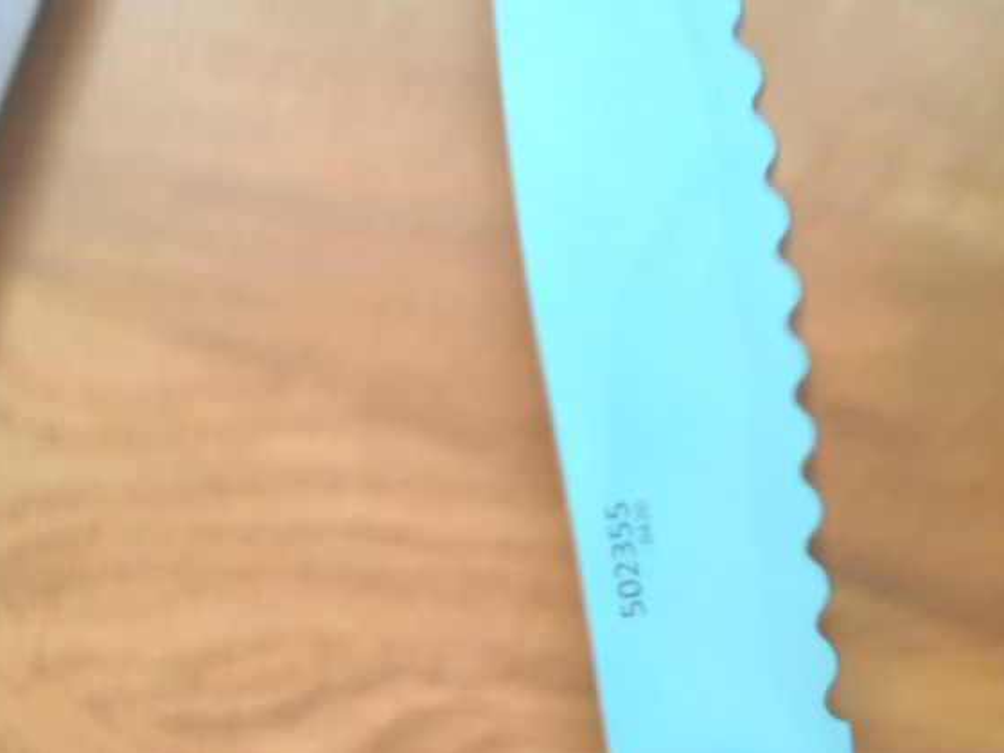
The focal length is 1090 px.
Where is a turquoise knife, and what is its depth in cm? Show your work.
Pixel: (652, 220)
Opposite edges: (560, 445), (806, 413)
Apparent size = sqrt((806 - 560)^2 + (445 - 413)^2) = 248 px
True size ≈ 3.4 cm
Depth = focal length * true size / apparent size = 1090 * 3.4 / 248 = 14.9 cm
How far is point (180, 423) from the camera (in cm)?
15.3
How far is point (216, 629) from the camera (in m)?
0.153
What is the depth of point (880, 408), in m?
0.151
